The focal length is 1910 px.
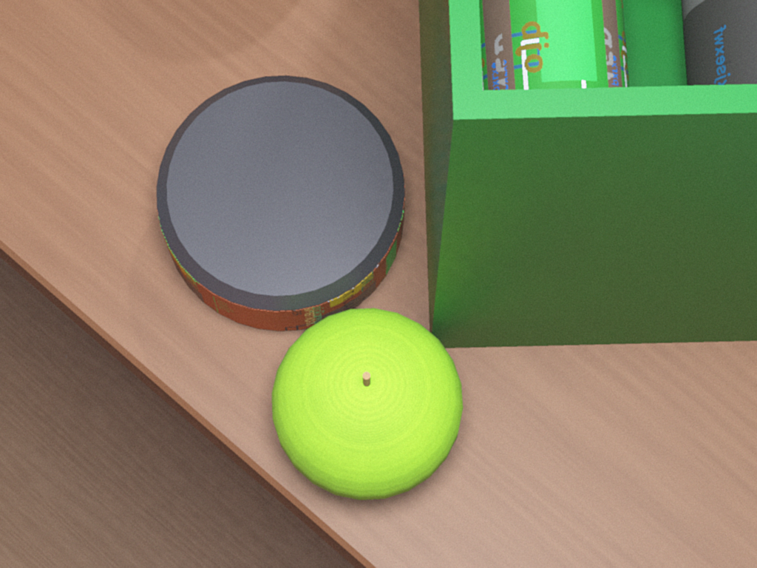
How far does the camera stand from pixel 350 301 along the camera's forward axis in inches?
25.91

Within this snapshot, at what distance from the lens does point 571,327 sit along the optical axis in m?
0.65

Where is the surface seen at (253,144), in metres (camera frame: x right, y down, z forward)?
(-0.043, -0.048, 0.654)

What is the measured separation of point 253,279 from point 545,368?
108 millimetres

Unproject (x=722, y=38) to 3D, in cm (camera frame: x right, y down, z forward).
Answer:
(11.6, -8.2, 64.3)

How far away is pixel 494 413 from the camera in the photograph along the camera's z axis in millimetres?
664

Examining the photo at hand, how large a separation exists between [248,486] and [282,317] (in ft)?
2.06

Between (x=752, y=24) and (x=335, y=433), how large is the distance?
0.20 m

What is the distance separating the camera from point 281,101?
65.9 centimetres

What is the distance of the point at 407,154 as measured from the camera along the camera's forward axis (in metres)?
0.69

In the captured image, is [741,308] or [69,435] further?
[69,435]

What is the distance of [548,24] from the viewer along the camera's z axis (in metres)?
0.64

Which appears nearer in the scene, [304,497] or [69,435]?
[304,497]

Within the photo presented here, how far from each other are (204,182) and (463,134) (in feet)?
0.65

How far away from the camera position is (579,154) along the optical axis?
48.5 cm

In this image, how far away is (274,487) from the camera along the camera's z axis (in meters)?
0.66
